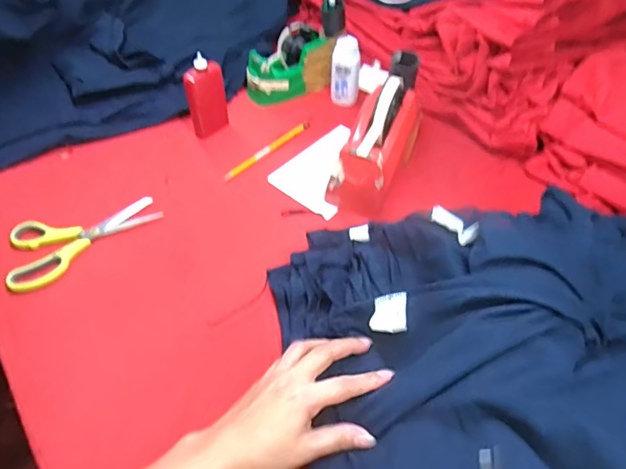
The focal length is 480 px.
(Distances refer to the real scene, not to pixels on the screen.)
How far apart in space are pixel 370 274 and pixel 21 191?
50.4 centimetres

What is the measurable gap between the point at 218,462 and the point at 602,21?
764mm

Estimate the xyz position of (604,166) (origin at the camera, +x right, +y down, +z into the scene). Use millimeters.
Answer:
(373, -87, 616)

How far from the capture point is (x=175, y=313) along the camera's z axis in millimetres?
539

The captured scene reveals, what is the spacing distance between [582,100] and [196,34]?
639 millimetres

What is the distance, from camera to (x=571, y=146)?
2.082 feet

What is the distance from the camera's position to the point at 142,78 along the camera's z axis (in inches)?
31.96

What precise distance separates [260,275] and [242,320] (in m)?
0.061

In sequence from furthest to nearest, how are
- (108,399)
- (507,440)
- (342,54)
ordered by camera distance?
(342,54), (108,399), (507,440)

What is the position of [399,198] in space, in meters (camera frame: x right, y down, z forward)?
(0.116, -0.048, 0.649)

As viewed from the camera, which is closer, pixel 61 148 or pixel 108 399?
pixel 108 399

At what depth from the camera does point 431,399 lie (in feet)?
1.218

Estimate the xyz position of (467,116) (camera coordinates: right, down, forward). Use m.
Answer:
(0.232, -0.176, 0.721)

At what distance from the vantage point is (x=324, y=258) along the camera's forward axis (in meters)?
0.529

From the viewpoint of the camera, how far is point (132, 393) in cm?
48.3

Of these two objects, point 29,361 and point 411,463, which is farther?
point 29,361

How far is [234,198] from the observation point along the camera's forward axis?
2.124ft

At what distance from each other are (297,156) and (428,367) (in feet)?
1.336

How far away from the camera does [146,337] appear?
52.2cm

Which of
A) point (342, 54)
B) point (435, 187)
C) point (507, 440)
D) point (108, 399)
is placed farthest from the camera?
point (342, 54)

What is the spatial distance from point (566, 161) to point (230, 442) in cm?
55.3

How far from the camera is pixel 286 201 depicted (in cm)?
64.9

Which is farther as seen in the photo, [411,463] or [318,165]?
[318,165]
